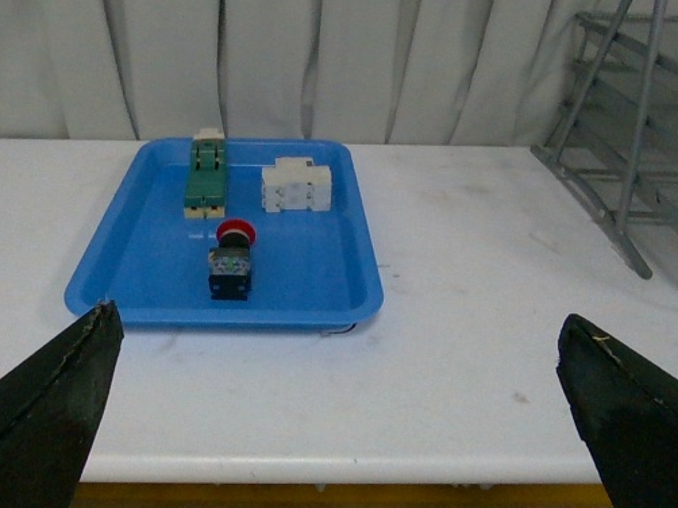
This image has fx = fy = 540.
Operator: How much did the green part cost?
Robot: The photo can't tell that.
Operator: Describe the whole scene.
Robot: A blue tray holding three small parts sits on a white table, with a pale curtain behind it. A grey metal rack stands at the right, and two dark gripper fingers reach in from the lower left and lower right.
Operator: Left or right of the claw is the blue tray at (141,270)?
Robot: Left.
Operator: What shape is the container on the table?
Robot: It is a rectangle with rounded corners.
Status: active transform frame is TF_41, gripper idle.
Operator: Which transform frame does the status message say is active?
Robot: TF_41
